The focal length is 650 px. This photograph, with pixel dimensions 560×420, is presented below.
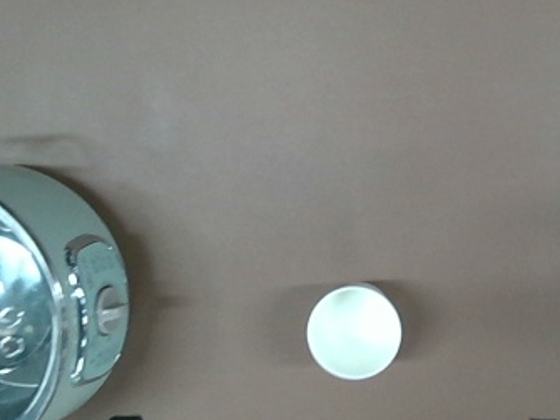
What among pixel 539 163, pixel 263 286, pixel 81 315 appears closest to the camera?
pixel 81 315

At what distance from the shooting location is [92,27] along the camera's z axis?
2.102 ft

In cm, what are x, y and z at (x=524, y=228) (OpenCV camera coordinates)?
(22.7, 1.7, 57.9)

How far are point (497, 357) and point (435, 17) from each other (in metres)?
0.323

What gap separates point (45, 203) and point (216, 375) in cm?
22.2

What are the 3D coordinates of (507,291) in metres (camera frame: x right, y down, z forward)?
(0.213, 0.077, 0.584)

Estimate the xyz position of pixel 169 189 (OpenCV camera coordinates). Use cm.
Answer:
(-10.2, -1.9, 63.7)

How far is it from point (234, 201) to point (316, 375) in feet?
0.601

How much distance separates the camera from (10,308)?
1.996ft

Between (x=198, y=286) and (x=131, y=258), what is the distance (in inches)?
2.75

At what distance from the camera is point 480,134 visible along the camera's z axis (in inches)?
22.89

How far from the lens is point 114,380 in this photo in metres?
0.657

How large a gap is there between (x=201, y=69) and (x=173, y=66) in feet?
0.089

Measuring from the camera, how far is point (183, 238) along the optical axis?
0.637m

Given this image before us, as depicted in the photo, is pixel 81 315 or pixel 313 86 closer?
pixel 81 315

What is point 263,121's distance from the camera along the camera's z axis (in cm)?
61.7

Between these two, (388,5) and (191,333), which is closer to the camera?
(388,5)

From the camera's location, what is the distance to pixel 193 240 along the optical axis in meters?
0.635

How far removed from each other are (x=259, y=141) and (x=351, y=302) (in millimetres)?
181

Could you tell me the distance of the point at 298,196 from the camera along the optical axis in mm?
615

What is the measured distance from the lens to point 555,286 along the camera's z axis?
0.576 metres

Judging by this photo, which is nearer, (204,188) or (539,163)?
(539,163)

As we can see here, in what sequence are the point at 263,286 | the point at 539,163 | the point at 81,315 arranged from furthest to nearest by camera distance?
the point at 263,286
the point at 539,163
the point at 81,315
